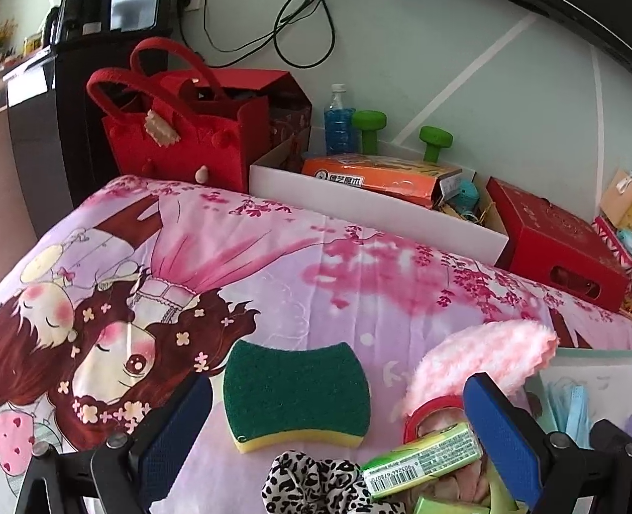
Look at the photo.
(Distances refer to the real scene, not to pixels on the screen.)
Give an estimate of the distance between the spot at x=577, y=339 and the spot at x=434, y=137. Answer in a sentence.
I'd say 46.8 cm.
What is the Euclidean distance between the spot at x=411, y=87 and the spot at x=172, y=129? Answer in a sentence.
It's about 49.1 cm.
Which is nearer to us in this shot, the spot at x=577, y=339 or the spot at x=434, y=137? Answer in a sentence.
The spot at x=577, y=339 is closer.
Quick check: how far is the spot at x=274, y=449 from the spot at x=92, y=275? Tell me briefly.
About 25.0 cm apart.
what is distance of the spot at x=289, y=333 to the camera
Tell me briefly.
25.9 cm, roughly.
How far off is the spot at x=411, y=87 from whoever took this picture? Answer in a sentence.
I'd say 58.4 cm.
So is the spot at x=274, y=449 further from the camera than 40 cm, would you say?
no
